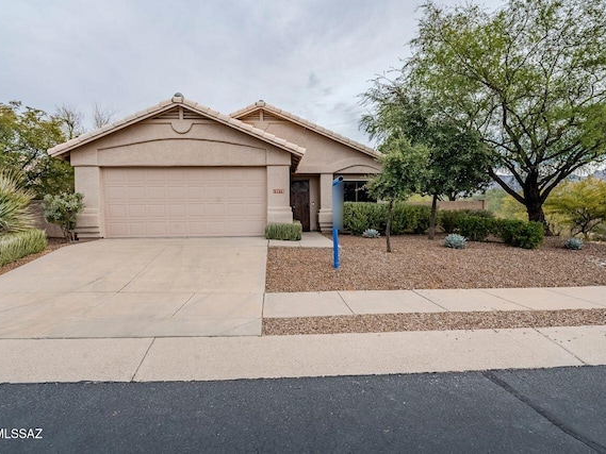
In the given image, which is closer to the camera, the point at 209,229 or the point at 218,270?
the point at 218,270

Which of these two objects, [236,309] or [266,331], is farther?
[236,309]

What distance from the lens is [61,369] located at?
328cm

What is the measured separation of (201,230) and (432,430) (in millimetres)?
10378

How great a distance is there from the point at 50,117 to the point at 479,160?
59.4ft

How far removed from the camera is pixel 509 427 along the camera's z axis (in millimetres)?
2593

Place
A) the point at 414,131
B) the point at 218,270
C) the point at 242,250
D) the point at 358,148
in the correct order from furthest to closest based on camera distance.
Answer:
the point at 358,148 > the point at 414,131 > the point at 242,250 > the point at 218,270

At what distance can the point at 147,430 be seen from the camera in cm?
243

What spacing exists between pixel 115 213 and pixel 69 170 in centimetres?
488

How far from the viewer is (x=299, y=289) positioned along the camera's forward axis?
6.38 m

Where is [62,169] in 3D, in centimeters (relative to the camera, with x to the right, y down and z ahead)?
(-1061, -253, 1383)

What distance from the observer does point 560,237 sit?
14.2 meters

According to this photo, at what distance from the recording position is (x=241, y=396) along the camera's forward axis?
2888 millimetres

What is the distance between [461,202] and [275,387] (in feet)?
52.9

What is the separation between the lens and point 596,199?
14.0m

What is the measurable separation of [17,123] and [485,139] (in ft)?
62.3

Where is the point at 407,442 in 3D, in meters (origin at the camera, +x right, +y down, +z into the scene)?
(0.76, 1.58, 2.39)

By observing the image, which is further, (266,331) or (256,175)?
(256,175)

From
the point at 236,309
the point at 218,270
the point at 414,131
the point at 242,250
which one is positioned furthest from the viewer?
the point at 414,131

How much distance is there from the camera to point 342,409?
8.97 feet

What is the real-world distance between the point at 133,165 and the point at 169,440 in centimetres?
1084

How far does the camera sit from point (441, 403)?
9.42ft

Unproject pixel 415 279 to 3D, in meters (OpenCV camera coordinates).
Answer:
(2.47, 1.15, 7.20)
